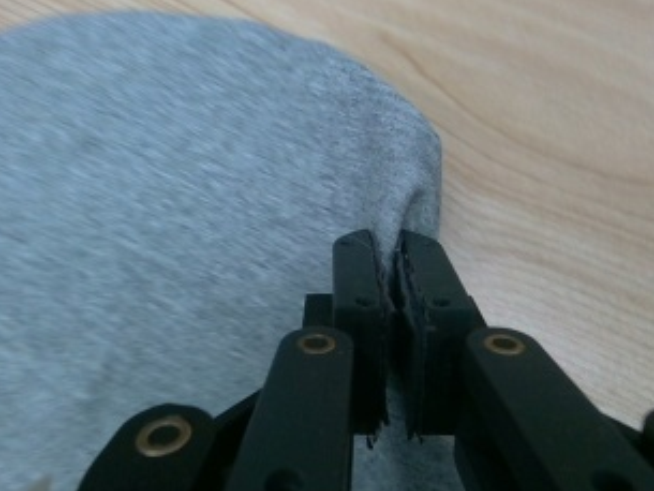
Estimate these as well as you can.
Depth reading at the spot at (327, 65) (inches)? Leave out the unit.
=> 4.8
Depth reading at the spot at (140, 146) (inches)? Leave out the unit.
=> 5.3
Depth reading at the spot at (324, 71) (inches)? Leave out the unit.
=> 4.8
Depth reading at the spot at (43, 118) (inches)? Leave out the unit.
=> 5.4
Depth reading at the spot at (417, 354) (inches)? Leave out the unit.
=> 3.0
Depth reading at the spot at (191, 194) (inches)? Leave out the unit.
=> 4.9
